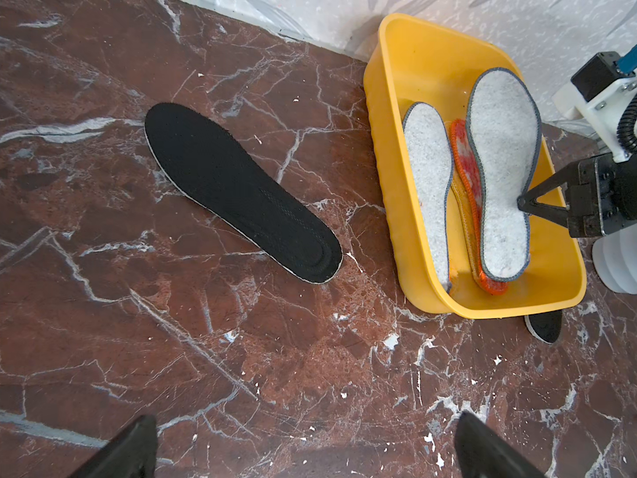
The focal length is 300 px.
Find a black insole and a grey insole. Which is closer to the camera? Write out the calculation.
Black insole: pixel (240, 191), depth ~ 29.9 cm
Grey insole: pixel (501, 173), depth ~ 36.7 cm
Compare the depths: 29.9 < 36.7
Closer: black insole
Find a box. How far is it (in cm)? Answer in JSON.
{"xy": [427, 60], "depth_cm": 41.8}
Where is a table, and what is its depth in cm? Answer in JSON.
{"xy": [298, 342], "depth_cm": 28.9}
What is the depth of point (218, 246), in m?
0.286
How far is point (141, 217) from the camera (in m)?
0.269
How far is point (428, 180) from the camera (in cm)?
36.4
